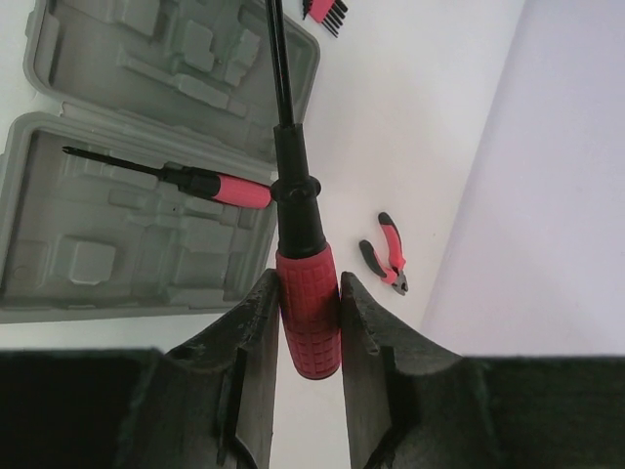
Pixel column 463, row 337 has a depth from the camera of 67.9 centimeters.
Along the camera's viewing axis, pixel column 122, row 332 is 29.2 centimeters out.
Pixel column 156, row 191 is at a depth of 27.3 centimeters.
